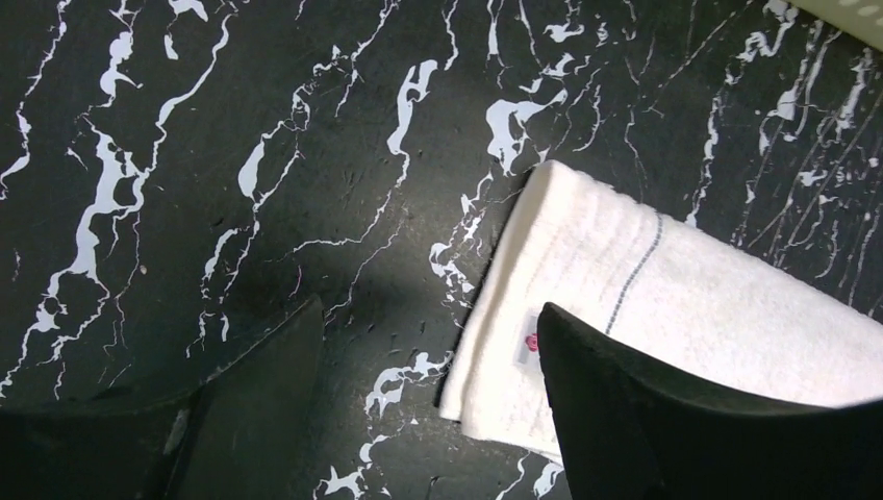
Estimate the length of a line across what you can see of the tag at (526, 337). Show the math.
True size ≈ 2.6 cm
Opposite edges: (525, 319), (528, 367)
Apparent size = √((528 - 525)² + (367 - 319)²) = 48 px
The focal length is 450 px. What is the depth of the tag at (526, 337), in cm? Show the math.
Distance = focal length × true size / apparent size = 450 × 2.6 / 48 = 24.4 cm
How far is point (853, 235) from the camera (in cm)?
29.4
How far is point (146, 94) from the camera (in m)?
0.200
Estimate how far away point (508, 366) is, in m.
0.239
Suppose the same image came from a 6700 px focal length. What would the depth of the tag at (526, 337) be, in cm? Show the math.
Distance = focal length × true size / apparent size = 6700 × 2.6 / 48 = 362.9 cm
